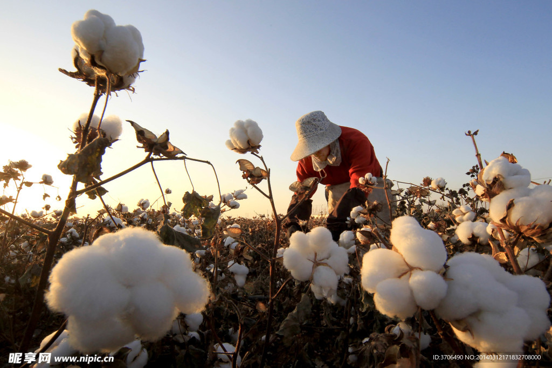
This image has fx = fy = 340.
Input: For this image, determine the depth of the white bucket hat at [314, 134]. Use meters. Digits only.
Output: 1.87
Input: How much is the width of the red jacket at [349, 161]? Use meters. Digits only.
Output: 0.47
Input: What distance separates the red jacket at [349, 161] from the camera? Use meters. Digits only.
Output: 2.02
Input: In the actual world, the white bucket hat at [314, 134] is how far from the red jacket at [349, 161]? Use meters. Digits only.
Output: 0.31
